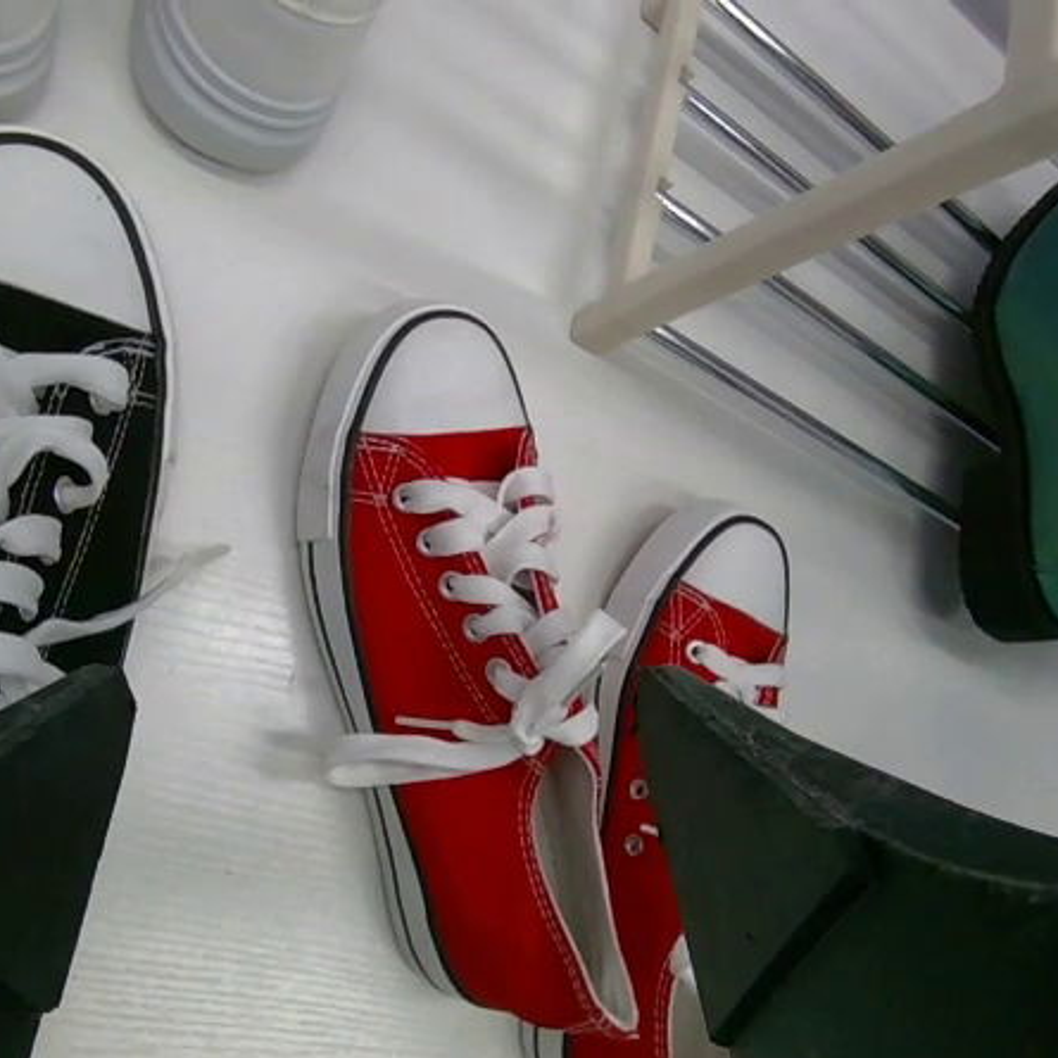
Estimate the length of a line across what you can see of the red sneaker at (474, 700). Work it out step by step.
Real span: about 23.9 cm
Endpoints: (425, 305), (513, 1011)
Apparent span = sqrt((513 - 425)^2 + (1011 - 305)^2) = 711 px
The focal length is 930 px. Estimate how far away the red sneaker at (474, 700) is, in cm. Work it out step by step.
Depth = focal length * real span / apparent span = 930 * 23.9 / 711 = 31.3 cm
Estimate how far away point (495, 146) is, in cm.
38.4
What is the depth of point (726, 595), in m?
0.37
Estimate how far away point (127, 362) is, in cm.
26.4
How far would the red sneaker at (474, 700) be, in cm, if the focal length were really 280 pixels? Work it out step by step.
Depth = focal length * real span / apparent span = 280 * 23.9 / 711 = 9.4 cm
